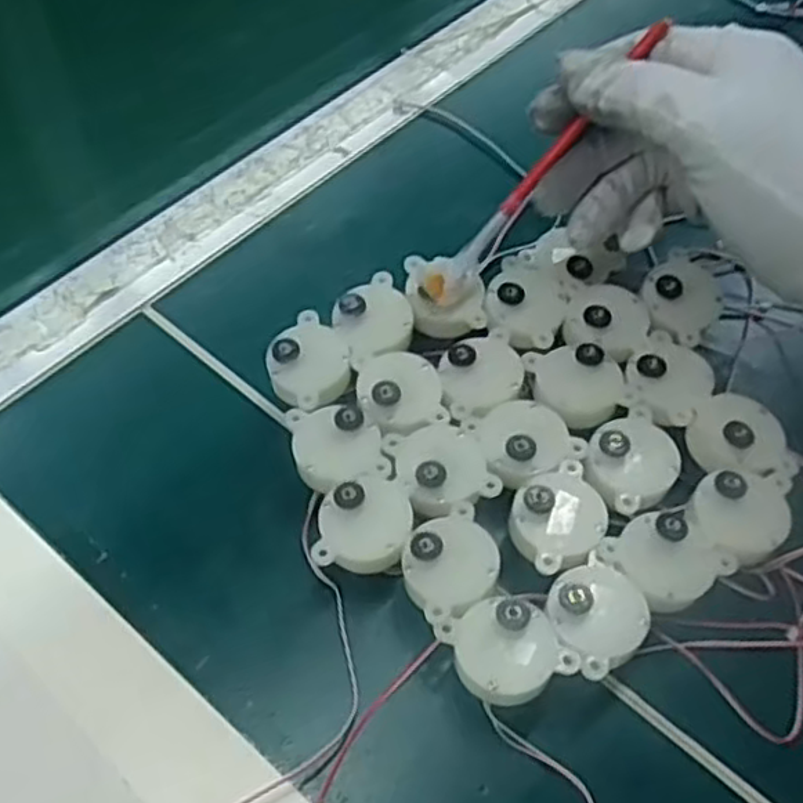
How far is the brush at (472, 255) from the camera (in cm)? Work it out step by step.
Opposite edges: (669, 33), (425, 299)
Actual size across the line of sight: about 13.4 cm
Size in the image = sqrt((669 - 425)^2 + (299 - 33)^2) = 361 px
Focal length: about 880 px
Distance = focal length * actual size / size in the image = 880 * 13.4 / 361 = 32.7 cm
